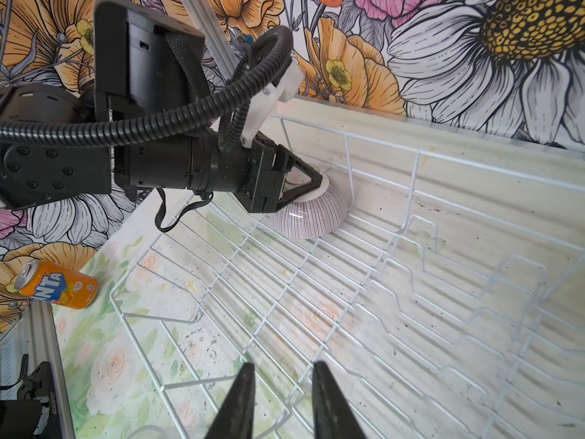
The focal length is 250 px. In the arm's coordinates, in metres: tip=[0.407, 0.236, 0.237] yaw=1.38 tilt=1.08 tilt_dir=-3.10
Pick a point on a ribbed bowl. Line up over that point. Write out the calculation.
Ribbed bowl: at (312, 220)
Going straight down, the gripper lands at: (360, 391)
Offset right in the picture ≈ -0.022 m
Offset up in the picture ≈ 0.176 m
Picture right, in the arm's axes = (cos(yaw), sin(yaw)) = (cos(1.38), sin(1.38)) = (0.190, 0.982)
Picture up, in the arm's axes = (-sin(yaw), cos(yaw)) = (-0.982, 0.190)
Move = offset right * picture right + offset up * picture up = -0.022 * (0.190, 0.982) + 0.176 * (-0.982, 0.190) = (-0.177, 0.012) m
Target = tip + move = (0.407, 0.236) + (-0.177, 0.012) = (0.230, 0.248) m
Length of the move = sqrt((-0.177)^2 + 0.012^2) = 0.177 m
Lined up to begin with (within 0.02 m)? 0.177 >= 0.02, so no
